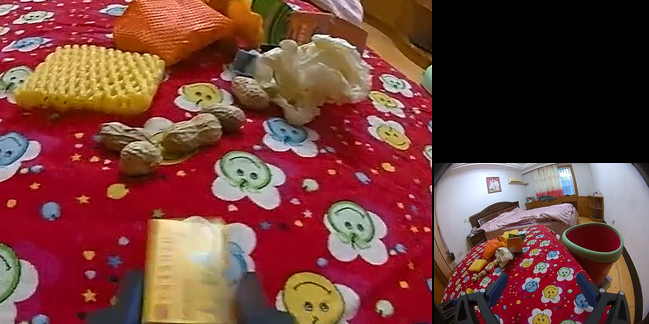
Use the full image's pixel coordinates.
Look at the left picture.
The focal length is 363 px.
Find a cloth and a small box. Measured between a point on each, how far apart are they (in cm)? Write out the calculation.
Cloth: pixel (59, 211), depth ≈ 14.4 cm
Small box: pixel (190, 279), depth ≈ 11.2 cm
Offset in the image plane ≈ 5.8 cm
Depth offset = 14.4 − 11.2 = 3.2 cm
Total distance = √(offset in the image plane² + depth offset²) = √(5.8² + 3.2²) = 6.6 cm
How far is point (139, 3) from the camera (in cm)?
23.5
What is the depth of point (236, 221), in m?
0.154
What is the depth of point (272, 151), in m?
0.192
